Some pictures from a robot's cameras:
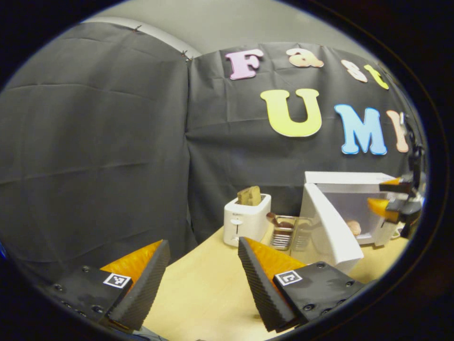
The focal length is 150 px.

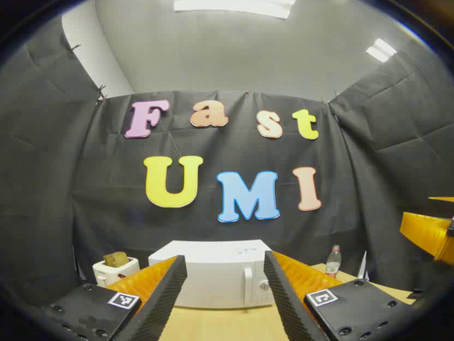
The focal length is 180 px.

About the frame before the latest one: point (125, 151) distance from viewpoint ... 563 millimeters.
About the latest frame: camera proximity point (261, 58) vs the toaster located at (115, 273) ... The toaster located at (115, 273).
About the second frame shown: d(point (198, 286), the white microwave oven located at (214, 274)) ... 86 millimeters.
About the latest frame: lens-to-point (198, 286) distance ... 460 millimeters.
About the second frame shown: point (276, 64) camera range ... 2101 millimeters.
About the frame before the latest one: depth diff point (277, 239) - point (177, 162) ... -383 millimeters.
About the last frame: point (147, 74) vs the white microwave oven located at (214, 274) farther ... Point (147, 74).
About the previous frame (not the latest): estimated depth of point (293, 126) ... 738 millimeters.
